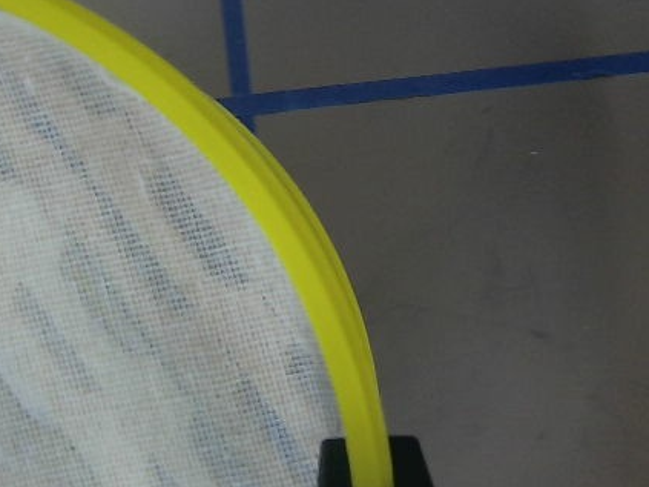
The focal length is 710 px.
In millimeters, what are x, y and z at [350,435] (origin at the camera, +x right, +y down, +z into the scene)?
(4, 33, 123)

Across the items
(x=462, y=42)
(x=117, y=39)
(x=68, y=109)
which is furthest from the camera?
(x=462, y=42)

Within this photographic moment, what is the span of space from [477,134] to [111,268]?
0.224 meters

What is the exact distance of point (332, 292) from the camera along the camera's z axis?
0.401 ft

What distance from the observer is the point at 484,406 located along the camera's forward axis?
343mm

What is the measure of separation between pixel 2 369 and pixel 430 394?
0.222m

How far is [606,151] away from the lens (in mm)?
337

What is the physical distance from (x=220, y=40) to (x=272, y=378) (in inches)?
8.92

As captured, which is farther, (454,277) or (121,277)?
(454,277)

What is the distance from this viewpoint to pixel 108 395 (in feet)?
0.534

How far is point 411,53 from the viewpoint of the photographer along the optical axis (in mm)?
336

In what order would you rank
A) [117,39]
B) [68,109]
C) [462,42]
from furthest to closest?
[462,42] > [68,109] > [117,39]

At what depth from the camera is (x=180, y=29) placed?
337 mm

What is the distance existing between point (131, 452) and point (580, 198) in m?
0.251

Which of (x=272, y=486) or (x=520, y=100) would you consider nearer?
(x=272, y=486)

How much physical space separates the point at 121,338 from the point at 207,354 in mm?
21

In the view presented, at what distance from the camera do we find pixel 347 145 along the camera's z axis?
0.339 metres

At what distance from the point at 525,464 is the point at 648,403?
0.065m

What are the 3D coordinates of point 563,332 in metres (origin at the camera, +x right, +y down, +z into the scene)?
(0.114, 0.042, 0.341)

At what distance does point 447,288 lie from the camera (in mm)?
341

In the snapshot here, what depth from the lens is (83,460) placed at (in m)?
0.165

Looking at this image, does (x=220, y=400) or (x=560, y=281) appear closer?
(x=220, y=400)

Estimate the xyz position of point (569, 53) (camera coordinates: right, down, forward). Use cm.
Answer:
(11.7, -9.1, 33.5)
